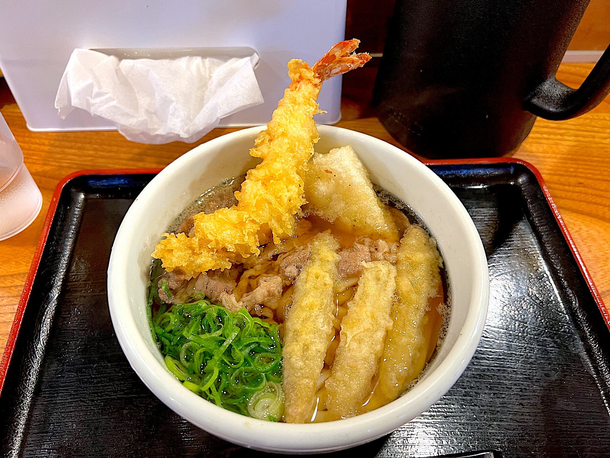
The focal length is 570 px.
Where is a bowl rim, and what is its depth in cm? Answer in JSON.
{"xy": [305, 430], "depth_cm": 23.3}
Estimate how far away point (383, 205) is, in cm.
34.5
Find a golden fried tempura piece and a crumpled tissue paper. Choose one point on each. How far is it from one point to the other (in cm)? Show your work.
Golden fried tempura piece: at (266, 179), depth: about 31.1 cm
Crumpled tissue paper: at (159, 93), depth: about 39.1 cm
Difference in the image plane: about 10.3 cm
Depth difference = 39.1 - 31.1 = 8.0 cm
Distance = sqrt(difference in the image plane^2 + depth difference^2) = sqrt(10.3^2 + 8.0^2) = 13.0 cm
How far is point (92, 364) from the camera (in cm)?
31.0
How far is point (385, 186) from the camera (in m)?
0.343
